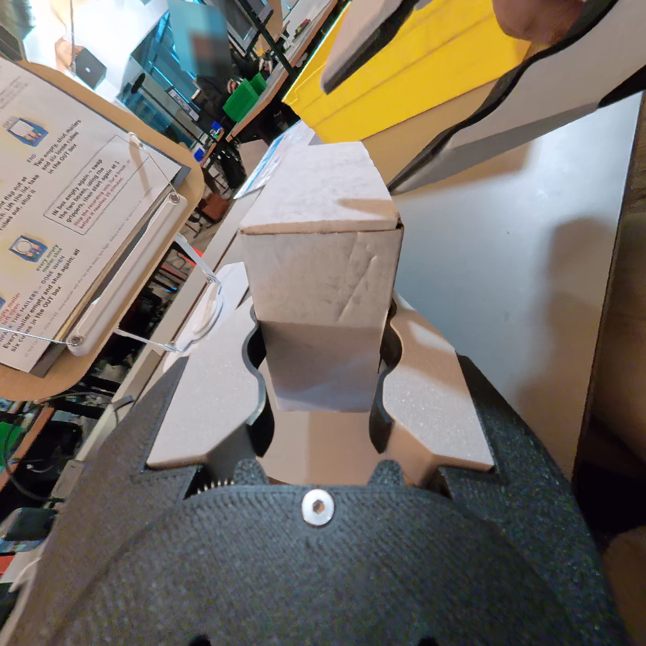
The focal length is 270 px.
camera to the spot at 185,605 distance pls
0.040 meters.
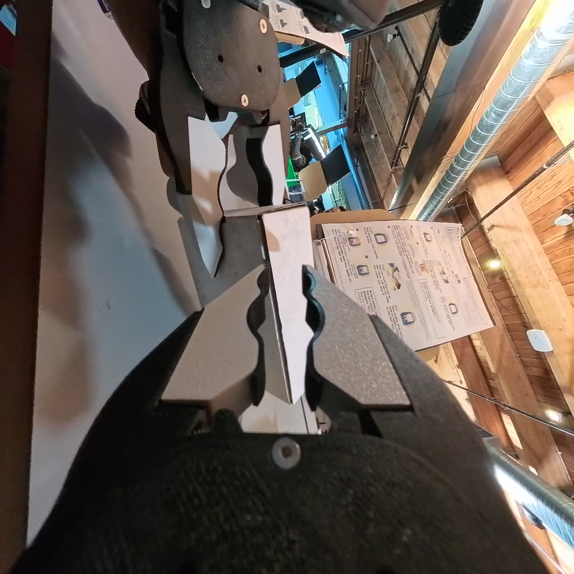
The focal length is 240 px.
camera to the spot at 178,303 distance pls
0.223 meters.
